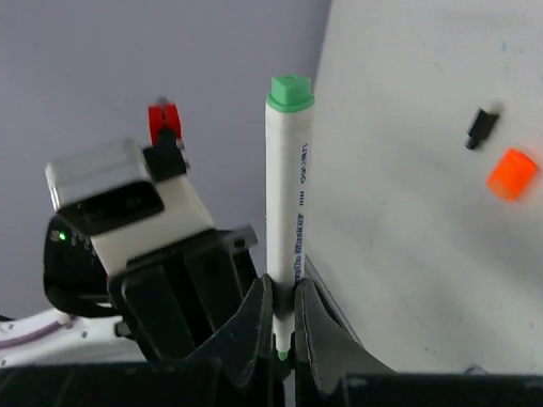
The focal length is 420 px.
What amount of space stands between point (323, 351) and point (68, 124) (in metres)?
0.649

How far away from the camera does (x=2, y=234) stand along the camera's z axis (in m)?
0.678

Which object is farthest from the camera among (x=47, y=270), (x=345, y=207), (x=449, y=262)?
(x=345, y=207)

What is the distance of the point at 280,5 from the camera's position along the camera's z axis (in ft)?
2.093

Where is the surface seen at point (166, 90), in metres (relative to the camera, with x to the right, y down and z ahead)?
(-0.160, -0.173, 0.649)

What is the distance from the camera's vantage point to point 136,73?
0.626m

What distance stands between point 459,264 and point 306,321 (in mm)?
293

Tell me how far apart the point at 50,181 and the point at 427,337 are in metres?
0.346

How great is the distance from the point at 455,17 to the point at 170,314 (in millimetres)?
347

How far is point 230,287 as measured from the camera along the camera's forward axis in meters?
0.206

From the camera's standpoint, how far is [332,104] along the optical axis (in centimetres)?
59.7

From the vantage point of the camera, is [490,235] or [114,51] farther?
[114,51]

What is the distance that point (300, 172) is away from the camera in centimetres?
11.5

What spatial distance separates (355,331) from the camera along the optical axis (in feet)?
1.688

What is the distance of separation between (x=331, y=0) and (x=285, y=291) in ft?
1.937

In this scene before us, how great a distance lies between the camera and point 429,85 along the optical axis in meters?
0.399

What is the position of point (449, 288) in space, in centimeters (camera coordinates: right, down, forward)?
(15.7, 7.5, 36.3)

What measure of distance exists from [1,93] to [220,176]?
13.30 inches

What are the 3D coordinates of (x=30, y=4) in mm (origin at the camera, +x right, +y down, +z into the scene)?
(-314, -259, 554)

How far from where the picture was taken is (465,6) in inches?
13.97

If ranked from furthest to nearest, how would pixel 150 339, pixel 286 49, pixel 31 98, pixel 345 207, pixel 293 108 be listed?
1. pixel 286 49
2. pixel 31 98
3. pixel 345 207
4. pixel 150 339
5. pixel 293 108

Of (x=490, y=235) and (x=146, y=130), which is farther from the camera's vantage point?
(x=146, y=130)

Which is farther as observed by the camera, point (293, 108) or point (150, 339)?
point (150, 339)
